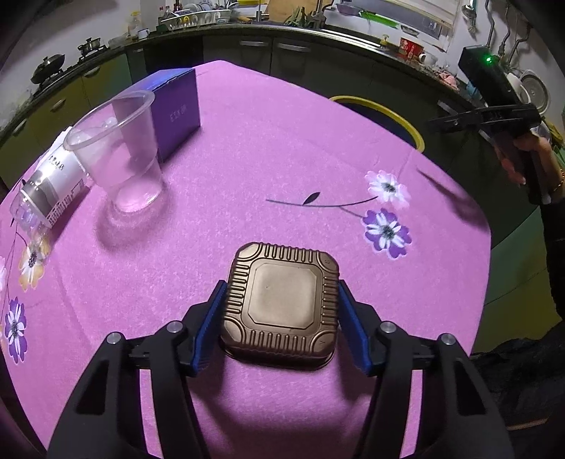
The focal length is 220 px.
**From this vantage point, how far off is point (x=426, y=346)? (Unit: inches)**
2.5 inches.

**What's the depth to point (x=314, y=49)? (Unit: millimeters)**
560 millimeters.

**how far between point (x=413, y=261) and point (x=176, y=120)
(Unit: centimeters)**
25.2 centimeters.

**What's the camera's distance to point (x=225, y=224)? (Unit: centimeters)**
15.2 centimeters.

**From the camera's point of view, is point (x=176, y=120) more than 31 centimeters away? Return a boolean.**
False

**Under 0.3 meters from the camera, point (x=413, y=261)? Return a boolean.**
True

